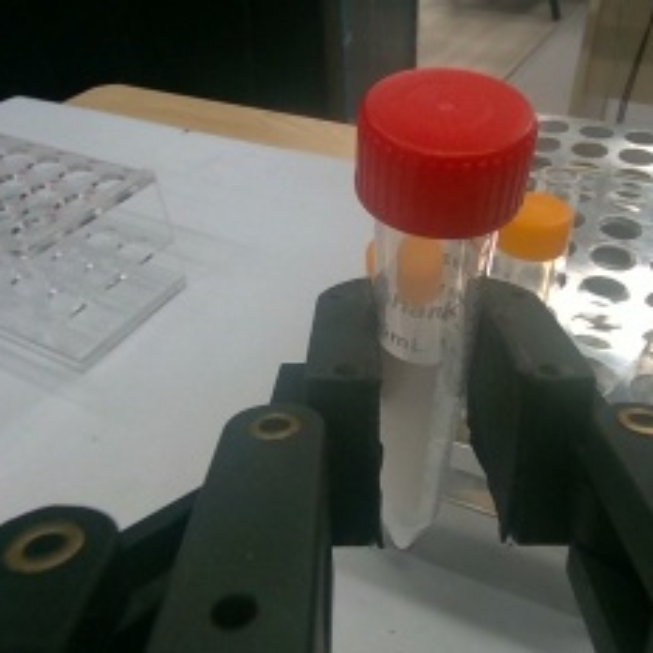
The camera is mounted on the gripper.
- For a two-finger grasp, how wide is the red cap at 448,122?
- about 1.7 centimeters
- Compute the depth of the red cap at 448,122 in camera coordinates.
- about 6.0 centimeters
